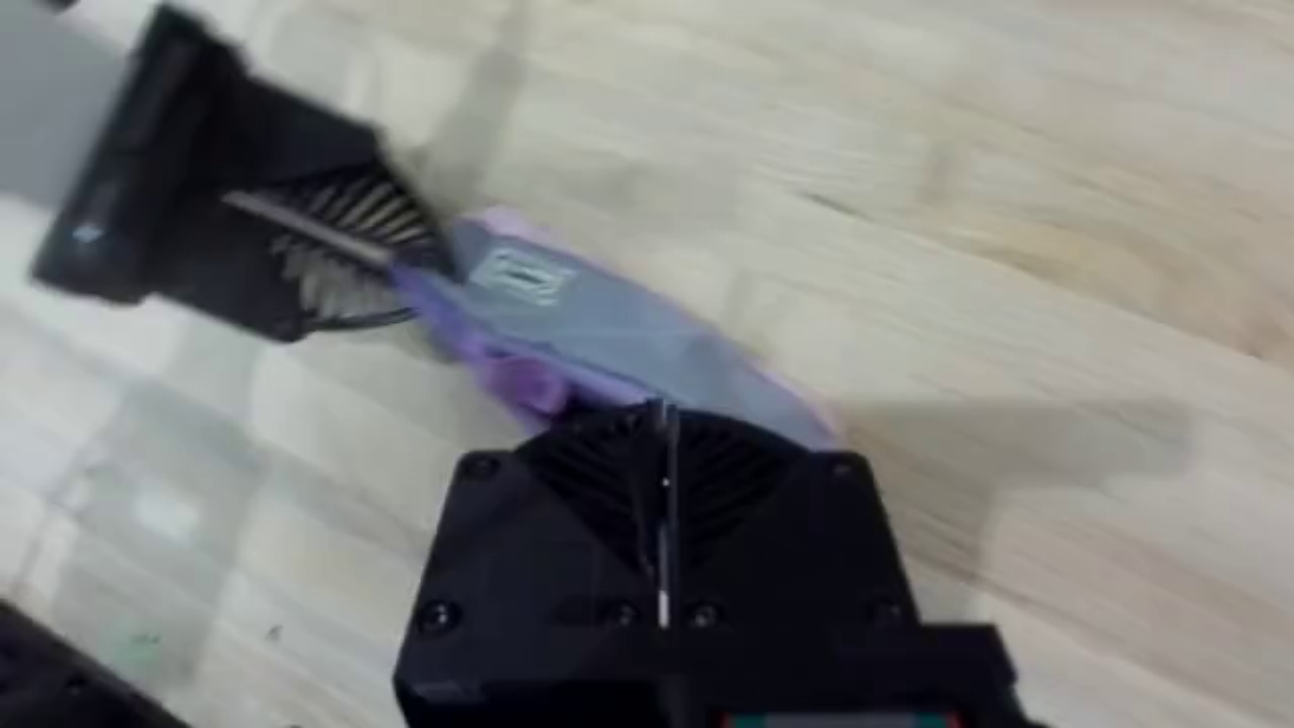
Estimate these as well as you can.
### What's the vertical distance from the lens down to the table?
35.3 centimeters

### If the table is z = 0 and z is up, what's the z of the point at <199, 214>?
13.0 centimeters

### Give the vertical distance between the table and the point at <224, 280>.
11.6 centimeters

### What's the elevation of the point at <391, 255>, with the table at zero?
8.3 centimeters

